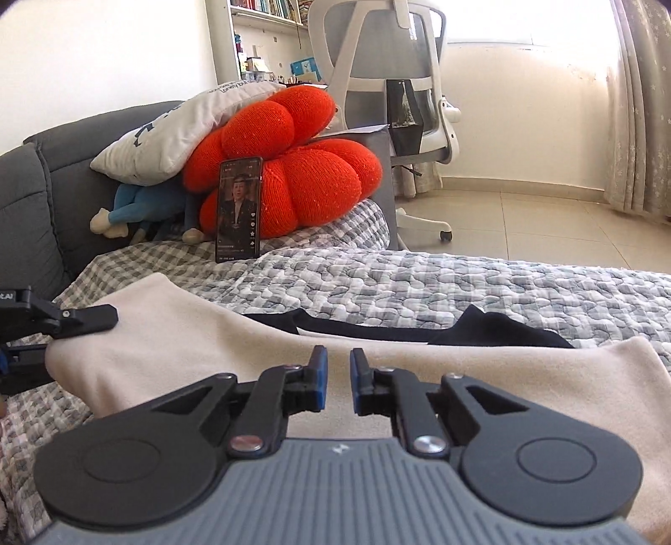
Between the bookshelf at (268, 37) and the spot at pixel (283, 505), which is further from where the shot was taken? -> bookshelf at (268, 37)
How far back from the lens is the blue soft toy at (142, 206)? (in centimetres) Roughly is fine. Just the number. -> 56
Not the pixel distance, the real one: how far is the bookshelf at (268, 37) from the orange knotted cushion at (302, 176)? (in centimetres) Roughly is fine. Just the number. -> 170
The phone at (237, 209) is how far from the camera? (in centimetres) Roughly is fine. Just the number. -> 44
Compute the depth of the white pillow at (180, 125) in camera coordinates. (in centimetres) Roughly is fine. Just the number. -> 48
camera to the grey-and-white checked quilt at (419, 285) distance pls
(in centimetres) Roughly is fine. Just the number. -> 30
